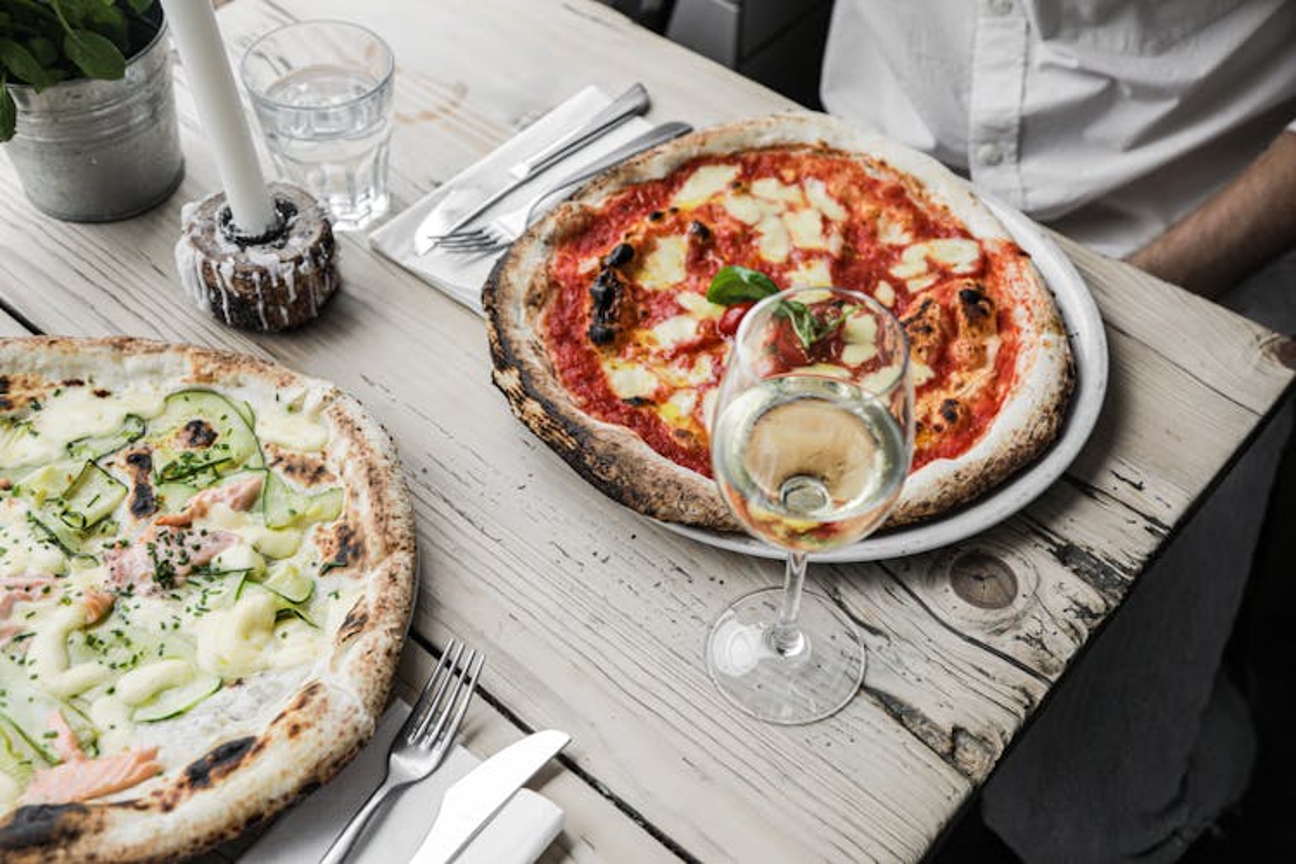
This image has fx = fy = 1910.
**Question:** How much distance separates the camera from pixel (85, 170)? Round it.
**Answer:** The camera is separated from pixel (85, 170) by 106 centimetres.

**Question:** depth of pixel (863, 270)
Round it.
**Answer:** The distance from the camera to pixel (863, 270) is 108 centimetres.

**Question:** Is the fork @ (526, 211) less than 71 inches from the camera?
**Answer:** Yes

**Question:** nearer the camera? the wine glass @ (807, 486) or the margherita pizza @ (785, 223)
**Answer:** Depth-wise, of the wine glass @ (807, 486) and the margherita pizza @ (785, 223), the nearer is the wine glass.

